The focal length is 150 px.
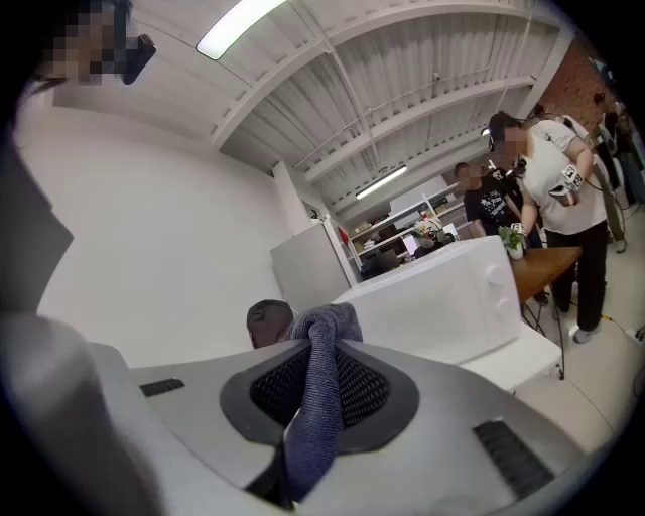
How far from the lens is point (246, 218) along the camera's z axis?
1.252m

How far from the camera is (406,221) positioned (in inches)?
127.36

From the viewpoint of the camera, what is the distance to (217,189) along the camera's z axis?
1.078 m

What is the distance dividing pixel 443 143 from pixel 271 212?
4203 millimetres

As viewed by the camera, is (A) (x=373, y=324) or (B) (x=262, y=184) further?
(B) (x=262, y=184)

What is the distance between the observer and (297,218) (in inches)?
71.30

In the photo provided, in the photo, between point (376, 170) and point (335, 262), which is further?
point (376, 170)

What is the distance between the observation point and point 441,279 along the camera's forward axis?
26.7cm

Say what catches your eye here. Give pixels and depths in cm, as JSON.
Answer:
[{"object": "microwave", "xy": [442, 307], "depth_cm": 26.7}]

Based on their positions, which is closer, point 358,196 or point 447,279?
point 447,279

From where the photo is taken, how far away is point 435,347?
0.273 meters

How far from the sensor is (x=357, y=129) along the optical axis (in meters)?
1.850

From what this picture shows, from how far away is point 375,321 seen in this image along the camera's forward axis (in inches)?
13.20

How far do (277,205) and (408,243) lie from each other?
7.831ft

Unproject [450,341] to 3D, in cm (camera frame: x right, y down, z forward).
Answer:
(28.5, 18.5, 25.7)

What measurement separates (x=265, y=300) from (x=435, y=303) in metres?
0.716

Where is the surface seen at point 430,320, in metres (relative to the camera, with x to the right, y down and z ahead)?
(0.233, 0.136, 0.279)

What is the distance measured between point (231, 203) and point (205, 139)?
892mm
